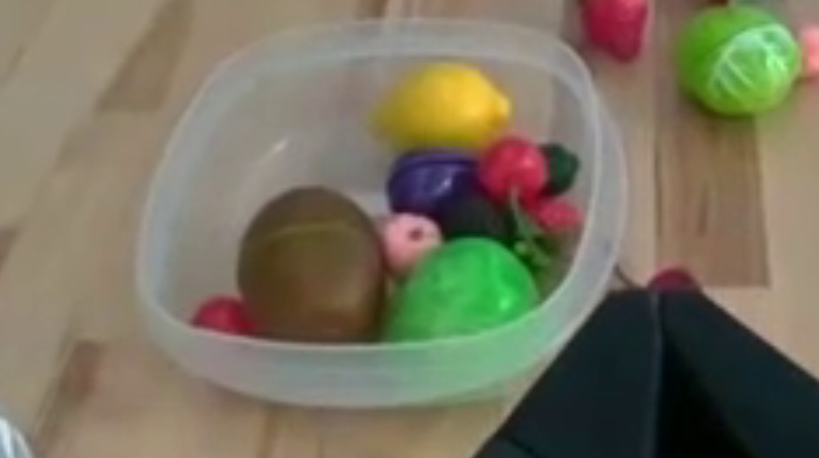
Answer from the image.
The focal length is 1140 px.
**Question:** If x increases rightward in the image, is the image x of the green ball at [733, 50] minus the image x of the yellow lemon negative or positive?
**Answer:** positive

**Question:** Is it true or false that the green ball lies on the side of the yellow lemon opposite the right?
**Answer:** false

